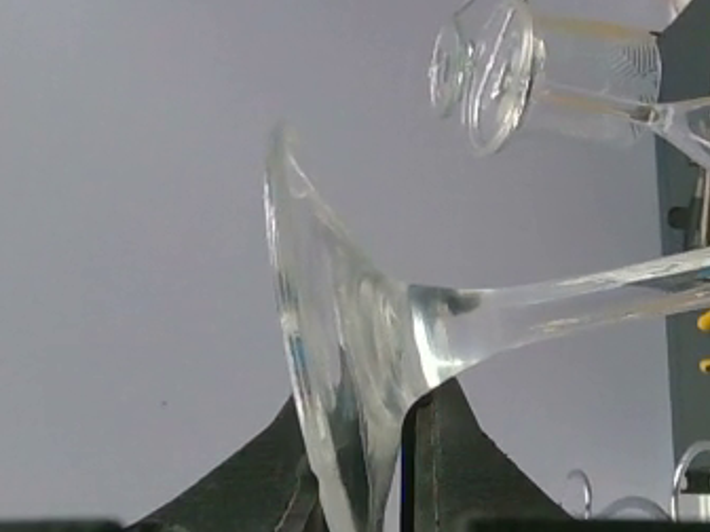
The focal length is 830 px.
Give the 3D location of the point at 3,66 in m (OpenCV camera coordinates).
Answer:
(-0.321, -0.183, 0.787)

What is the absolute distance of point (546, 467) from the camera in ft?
2.433

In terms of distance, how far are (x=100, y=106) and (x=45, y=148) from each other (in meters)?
0.063

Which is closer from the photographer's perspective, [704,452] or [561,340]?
[704,452]

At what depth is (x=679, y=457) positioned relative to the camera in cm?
71.6

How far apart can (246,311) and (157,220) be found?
0.378 feet

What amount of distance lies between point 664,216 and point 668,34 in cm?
18.9

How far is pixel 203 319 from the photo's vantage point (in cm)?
74.3

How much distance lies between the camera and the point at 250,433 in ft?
2.360

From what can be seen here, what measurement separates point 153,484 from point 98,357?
11.7cm

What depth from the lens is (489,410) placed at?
75.0 cm

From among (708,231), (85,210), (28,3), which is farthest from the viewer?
(28,3)

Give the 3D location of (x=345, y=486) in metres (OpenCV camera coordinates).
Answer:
(-0.001, 0.025, 0.092)

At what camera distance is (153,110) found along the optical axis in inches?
31.31

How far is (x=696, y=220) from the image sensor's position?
693 mm

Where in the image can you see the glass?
(588, 307)

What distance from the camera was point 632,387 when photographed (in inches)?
30.46

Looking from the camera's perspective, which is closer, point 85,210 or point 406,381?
point 406,381
